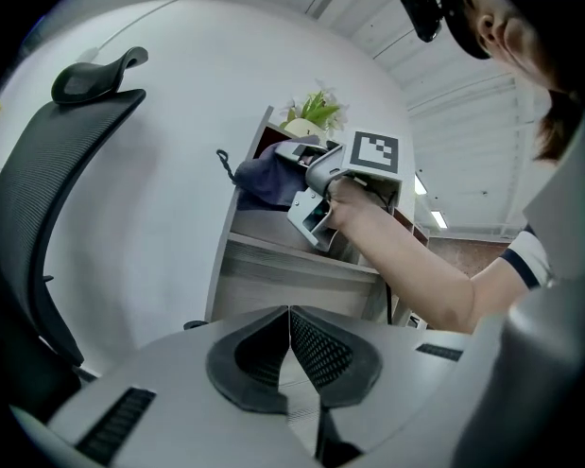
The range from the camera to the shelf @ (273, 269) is 37.7 centimetres.
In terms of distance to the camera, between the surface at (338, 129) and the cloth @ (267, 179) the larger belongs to the surface at (338, 129).
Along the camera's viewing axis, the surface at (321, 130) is 29.7 centimetres out.
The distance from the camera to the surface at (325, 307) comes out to 46.5 centimetres.
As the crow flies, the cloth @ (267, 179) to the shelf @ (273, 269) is 25.1 centimetres.
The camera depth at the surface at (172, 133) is 24.8 centimetres.
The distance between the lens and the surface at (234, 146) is 31.7 centimetres.
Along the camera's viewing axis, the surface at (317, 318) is 8.3 centimetres out.
